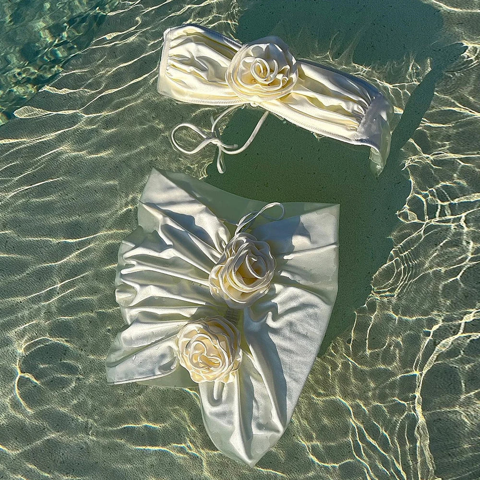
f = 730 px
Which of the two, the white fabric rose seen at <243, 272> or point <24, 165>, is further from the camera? point <24, 165>
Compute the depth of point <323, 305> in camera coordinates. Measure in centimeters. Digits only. 123.2
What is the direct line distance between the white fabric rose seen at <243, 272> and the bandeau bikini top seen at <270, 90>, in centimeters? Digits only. 32.3
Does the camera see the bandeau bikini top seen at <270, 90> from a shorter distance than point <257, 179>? yes
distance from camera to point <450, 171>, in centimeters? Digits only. 141.7
